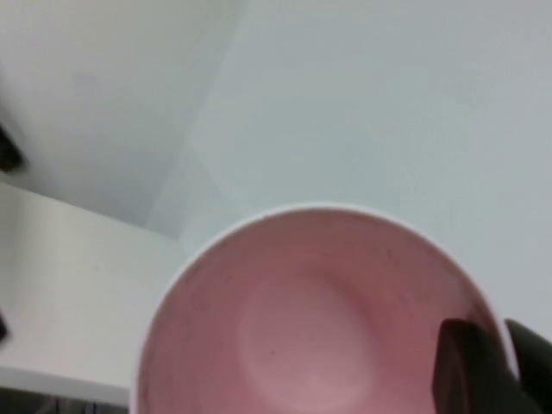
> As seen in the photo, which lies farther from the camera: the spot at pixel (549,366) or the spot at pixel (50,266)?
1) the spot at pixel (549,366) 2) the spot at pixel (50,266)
2) the spot at pixel (50,266)
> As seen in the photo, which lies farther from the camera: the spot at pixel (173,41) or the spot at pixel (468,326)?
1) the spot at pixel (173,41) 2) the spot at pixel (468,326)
1) the spot at pixel (173,41)
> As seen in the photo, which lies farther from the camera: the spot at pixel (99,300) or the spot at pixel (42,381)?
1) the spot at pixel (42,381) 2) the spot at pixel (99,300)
2) the spot at pixel (99,300)
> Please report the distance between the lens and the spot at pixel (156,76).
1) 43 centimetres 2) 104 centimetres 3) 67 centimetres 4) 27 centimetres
2) 104 centimetres
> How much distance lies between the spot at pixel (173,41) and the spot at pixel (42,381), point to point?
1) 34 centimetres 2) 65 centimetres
2) 65 centimetres
